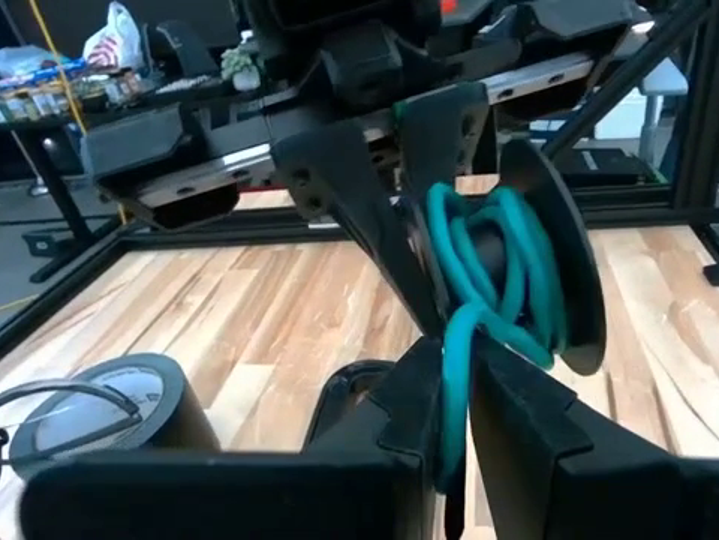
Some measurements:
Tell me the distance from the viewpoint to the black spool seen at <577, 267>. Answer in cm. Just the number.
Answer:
12.3
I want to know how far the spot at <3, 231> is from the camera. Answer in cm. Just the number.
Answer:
342.6
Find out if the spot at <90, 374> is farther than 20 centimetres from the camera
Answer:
yes
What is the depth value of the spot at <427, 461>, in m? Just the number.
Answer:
0.063
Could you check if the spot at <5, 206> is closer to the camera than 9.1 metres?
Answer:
yes
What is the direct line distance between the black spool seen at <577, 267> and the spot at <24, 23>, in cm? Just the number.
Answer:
433.5
